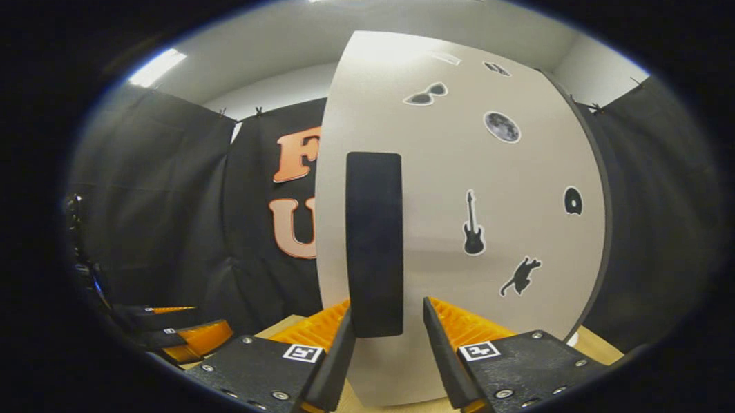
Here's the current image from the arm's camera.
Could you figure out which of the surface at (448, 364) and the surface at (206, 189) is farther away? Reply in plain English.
The surface at (206, 189) sits farther back.
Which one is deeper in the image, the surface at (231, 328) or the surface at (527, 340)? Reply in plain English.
The surface at (231, 328) is the more distant one.
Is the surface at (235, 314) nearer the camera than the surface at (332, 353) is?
no
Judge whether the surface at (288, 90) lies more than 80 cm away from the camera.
yes
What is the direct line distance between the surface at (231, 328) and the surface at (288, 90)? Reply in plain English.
Approximately 180.3 cm.
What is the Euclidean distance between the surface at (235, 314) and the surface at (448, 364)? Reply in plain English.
Around 92.0 cm.
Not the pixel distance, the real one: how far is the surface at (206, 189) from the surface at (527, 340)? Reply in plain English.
Estimated: 94.3 cm.
